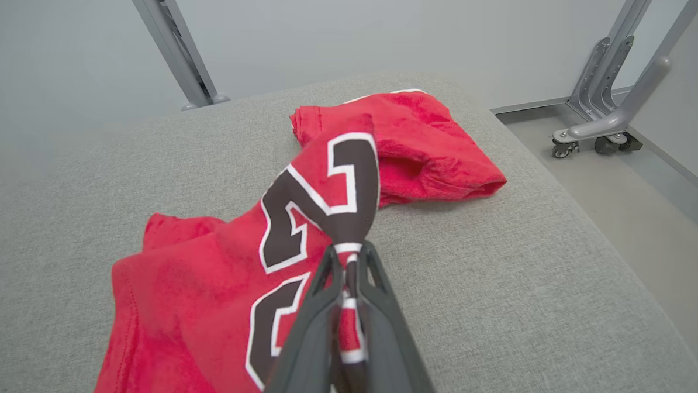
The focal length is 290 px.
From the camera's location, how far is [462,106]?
351 mm

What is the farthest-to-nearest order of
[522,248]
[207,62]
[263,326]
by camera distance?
[207,62] > [522,248] > [263,326]

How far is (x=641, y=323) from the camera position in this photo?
0.173m

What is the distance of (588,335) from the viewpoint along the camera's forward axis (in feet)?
0.560

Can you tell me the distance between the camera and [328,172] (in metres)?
0.104

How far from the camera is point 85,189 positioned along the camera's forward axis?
11.30 inches

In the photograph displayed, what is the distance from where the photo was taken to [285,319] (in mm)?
101

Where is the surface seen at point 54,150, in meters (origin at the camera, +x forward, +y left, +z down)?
(0.356, 0.384, -0.060)

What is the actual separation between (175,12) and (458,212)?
59.9 cm

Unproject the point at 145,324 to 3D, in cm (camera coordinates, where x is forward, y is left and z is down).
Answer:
(15.4, 11.3, 7.1)

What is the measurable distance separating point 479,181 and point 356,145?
153mm

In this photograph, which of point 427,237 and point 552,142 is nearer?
point 427,237

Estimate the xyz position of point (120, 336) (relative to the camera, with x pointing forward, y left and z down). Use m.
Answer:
(0.154, 0.127, 0.078)

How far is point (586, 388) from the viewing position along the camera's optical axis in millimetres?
154

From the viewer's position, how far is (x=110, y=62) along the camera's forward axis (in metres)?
0.536

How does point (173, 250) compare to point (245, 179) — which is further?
point (245, 179)

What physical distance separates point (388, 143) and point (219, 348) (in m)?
0.165

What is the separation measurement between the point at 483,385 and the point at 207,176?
0.907 feet

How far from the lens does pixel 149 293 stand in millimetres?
156

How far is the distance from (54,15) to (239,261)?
2.128 ft

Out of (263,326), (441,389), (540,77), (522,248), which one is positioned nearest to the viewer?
(263,326)

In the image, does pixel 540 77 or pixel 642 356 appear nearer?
pixel 642 356

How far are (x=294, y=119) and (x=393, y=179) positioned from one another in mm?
119
